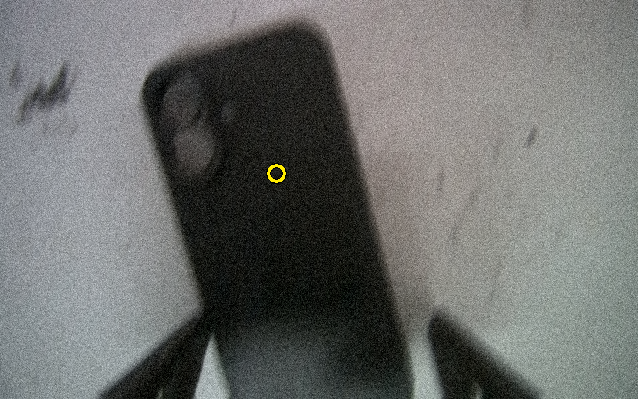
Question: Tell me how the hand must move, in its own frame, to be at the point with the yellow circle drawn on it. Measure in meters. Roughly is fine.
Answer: Left 0.01 meters, up 0.06 meters and forward 0.02 meters

